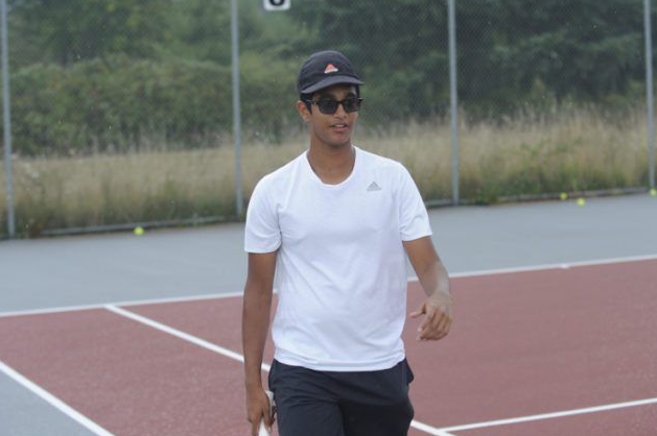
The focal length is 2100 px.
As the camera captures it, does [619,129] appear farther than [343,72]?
Yes

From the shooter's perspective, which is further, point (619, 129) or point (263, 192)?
point (619, 129)

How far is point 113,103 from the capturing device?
2816cm

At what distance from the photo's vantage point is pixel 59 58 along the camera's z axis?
89.0ft

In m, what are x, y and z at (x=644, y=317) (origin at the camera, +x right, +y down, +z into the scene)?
(2.38, 0.75, 15.78)

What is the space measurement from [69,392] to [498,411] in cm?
276

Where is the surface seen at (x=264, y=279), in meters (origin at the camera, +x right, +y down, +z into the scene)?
(-0.21, 0.20, 6.86)

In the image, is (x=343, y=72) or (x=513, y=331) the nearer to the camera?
(x=343, y=72)

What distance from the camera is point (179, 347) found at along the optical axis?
1485cm

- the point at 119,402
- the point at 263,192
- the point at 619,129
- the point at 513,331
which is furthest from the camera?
the point at 619,129

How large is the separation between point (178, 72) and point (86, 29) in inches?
94.1

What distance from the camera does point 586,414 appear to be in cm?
1119

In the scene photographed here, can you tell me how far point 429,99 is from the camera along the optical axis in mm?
32235

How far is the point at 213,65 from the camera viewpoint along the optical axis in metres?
30.0

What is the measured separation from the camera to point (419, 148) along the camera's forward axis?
3017cm

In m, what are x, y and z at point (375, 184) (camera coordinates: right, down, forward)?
(0.15, -0.11, 6.75)

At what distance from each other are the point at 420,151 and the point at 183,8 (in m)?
5.38

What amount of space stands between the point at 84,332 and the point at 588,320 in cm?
381

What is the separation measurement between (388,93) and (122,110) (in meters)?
5.49

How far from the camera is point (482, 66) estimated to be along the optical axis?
3368 cm

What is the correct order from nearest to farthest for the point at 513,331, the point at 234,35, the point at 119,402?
1. the point at 119,402
2. the point at 513,331
3. the point at 234,35

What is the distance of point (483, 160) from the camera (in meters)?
30.4

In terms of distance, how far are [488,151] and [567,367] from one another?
1755 cm
